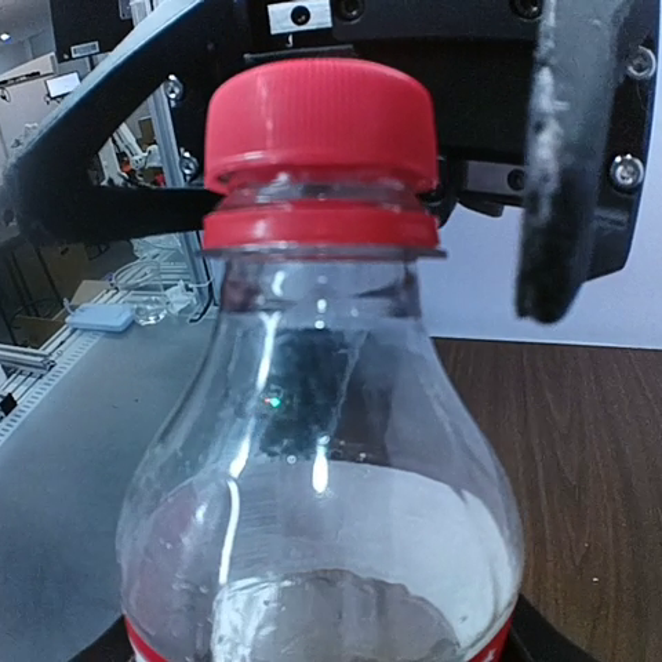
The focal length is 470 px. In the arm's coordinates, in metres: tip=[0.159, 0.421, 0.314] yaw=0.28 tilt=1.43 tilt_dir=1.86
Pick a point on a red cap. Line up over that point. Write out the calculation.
Red cap: at (288, 116)
Spot straight below the gripper: (328, 578)
Gap right in the image ≈ 0.003 m
Gap up in the image ≈ 0.007 m
Image right, in the arm's axes = (cos(yaw), sin(yaw)) = (cos(0.28), sin(0.28)) = (0.961, 0.276)
Image up, in the arm's axes = (-sin(yaw), cos(yaw)) = (-0.276, 0.961)
Move = gap right * image right + gap up * image up = 0.003 * (0.961, 0.276) + 0.007 * (-0.276, 0.961) = (0.001, 0.008) m
New position = tip + move = (0.159, 0.421) + (0.001, 0.008) = (0.160, 0.429) m
Length of the move = sqrt(0.001^2 + 0.008^2) = 0.008 m
Lined up already (within 0.02 m)? 0.008 < 0.02, so yes
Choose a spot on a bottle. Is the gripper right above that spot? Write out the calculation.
Bottle: at (319, 513)
Spot straight below the gripper: (328, 578)
Gap right in the image ≈ 0.003 m
Gap up in the image ≈ -0.018 m, ignoring height (the point only appears above the landing spot because of the viewpoint)
Image right, in the arm's axes = (cos(yaw), sin(yaw)) = (cos(0.28), sin(0.28)) = (0.961, 0.276)
Image up, in the arm's axes = (-sin(yaw), cos(yaw)) = (-0.276, 0.961)
Move = gap right * image right + gap up * image up = 0.003 * (0.961, 0.276) + (-0.018) * (-0.276, 0.961) = (0.008, -0.016) m
New position = tip + move = (0.159, 0.421) + (0.008, -0.016) = (0.167, 0.405) m
Length of the move = sqrt(0.008^2 + (-0.016)^2) = 0.018 m
Lined up (within 0.02 m)? 0.018 < 0.02, so yes
